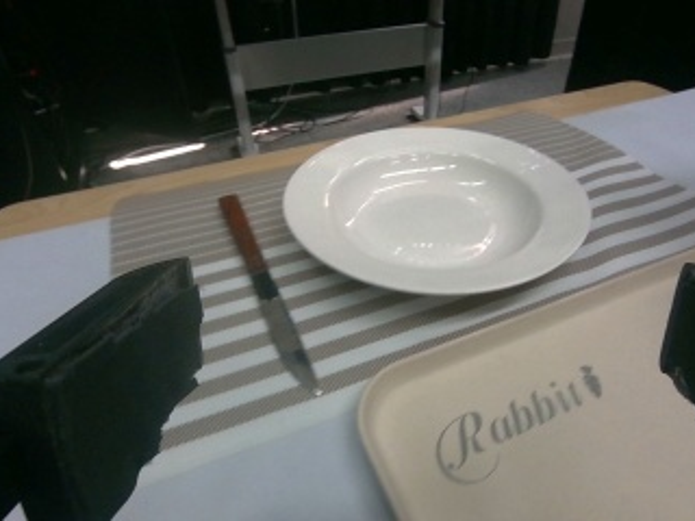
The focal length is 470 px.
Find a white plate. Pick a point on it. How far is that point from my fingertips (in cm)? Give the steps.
Where the fingertips would meet: at (426, 292), depth ~ 11.4 cm
White plate: at (435, 211), depth ~ 36.6 cm
Forward = object depth - fingertip depth = 36.6 - 11.4 = 25.2 cm
Right of the fingertips ~ 2.8 cm
Down from the fingertips ~ -4.6 cm
Total distance = sqrt(forward**2 + right**2 + down**2) = sqrt(25.2**2 + 2.8**2 + (-4.6)**2) = 25.8 cm
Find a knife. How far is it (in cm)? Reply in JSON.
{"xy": [283, 331], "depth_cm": 27.9}
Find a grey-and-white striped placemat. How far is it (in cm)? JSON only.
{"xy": [365, 324], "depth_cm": 28.5}
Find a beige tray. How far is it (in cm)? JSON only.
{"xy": [617, 459], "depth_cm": 21.7}
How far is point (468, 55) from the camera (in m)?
2.45
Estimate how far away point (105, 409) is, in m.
0.06
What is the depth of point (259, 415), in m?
0.24
